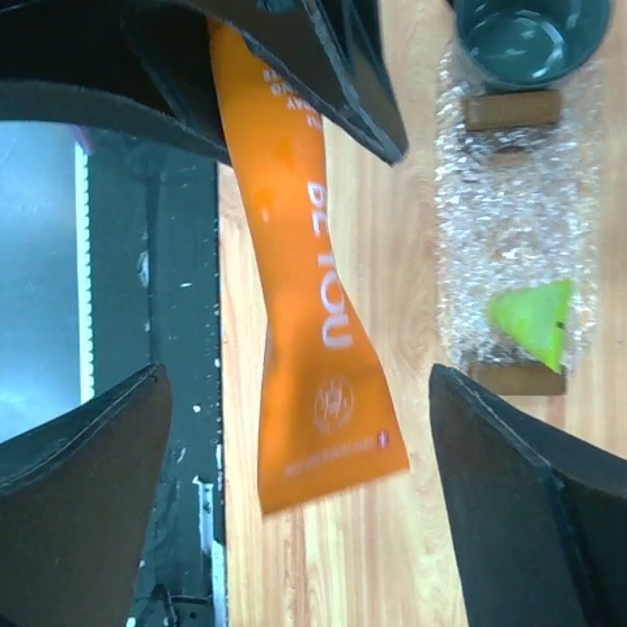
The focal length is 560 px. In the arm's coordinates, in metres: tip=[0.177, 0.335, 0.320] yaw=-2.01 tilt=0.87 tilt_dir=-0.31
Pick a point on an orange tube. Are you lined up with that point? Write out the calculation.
Orange tube: at (331, 436)
Where the gripper would land if lowered vertically: (277, 378)
Error right in the image: about 0.015 m
Error up in the image: about -0.014 m
Image right, in the arm's axes = (cos(yaw), sin(yaw)) = (cos(-2.01), sin(-2.01)) = (-0.425, -0.905)
Image up, in the arm's axes = (-sin(yaw), cos(yaw)) = (0.905, -0.425)
Move = error right * image right + error up * image up = 0.015 * (-0.425, -0.905) + (-0.014) * (0.905, -0.425) = (-0.019, -0.008) m
Target = tip + move = (0.177, 0.335) + (-0.019, -0.008) = (0.158, 0.327) m
Length of the move = sqrt((-0.019)^2 + (-0.008)^2) = 0.021 m
Lined up (within 0.02 m)? 0.021 >= 0.02, so no
